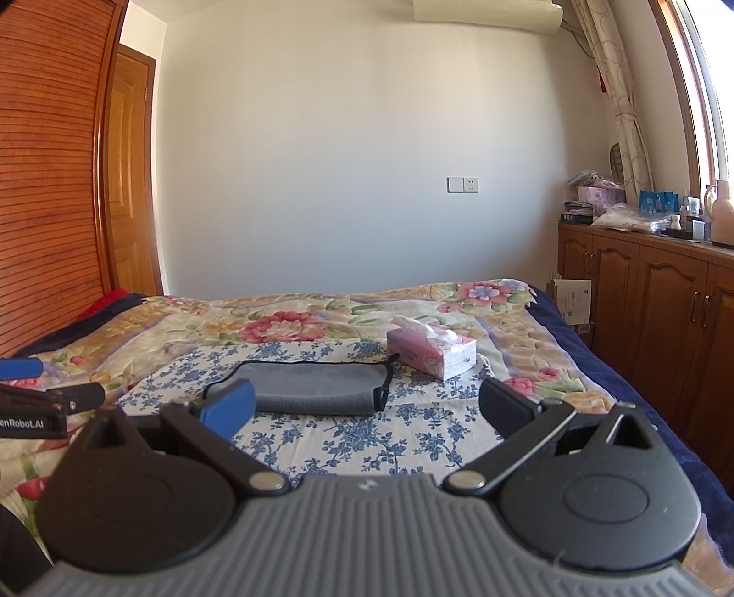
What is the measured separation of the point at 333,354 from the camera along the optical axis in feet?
2.33

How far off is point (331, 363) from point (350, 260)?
51.73 inches

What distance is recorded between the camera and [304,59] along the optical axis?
5.318 ft

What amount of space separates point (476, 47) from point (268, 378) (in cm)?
206.3

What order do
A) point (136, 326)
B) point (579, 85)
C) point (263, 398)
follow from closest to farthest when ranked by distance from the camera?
point (263, 398) < point (136, 326) < point (579, 85)

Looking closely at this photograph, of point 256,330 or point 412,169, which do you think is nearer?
point 256,330

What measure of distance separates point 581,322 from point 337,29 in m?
2.13

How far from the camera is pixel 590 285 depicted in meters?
1.41

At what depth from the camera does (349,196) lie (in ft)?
6.00

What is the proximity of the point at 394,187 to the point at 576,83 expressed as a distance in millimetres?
1395

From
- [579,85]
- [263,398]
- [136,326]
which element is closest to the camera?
[263,398]

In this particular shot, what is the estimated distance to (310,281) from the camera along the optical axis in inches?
77.59

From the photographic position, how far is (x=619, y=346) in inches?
46.33

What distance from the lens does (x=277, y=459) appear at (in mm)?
381

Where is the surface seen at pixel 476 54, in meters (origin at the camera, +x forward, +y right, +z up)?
(1.539, 0.635, 1.448)

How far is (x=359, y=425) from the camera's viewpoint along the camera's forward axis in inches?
17.80

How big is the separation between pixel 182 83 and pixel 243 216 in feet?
3.60

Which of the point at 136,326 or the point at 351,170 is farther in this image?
the point at 351,170

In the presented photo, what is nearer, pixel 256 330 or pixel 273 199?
pixel 256 330

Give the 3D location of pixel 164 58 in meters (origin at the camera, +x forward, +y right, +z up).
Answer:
(1.619, -1.450, 1.721)

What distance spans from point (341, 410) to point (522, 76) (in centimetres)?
206.4

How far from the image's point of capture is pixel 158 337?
0.86 metres

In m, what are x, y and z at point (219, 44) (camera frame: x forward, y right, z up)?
(1.593, -0.980, 1.682)
